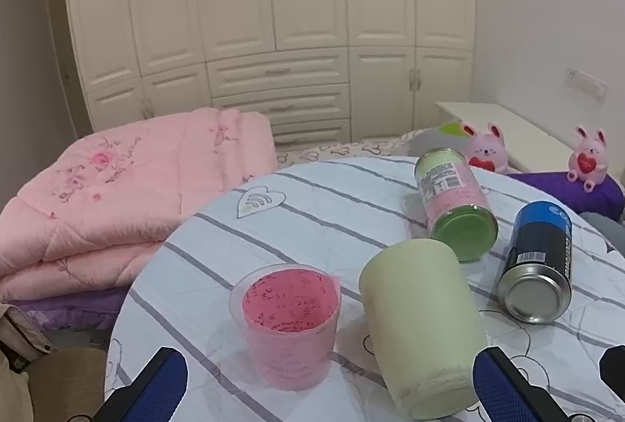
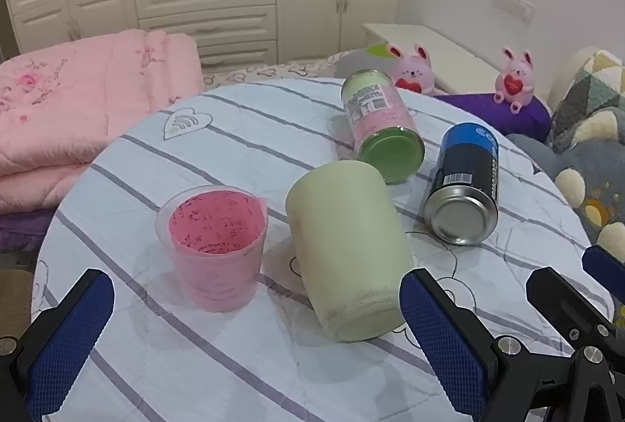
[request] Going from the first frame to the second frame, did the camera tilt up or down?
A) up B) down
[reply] B)
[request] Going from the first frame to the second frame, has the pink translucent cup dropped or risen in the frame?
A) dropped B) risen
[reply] B)
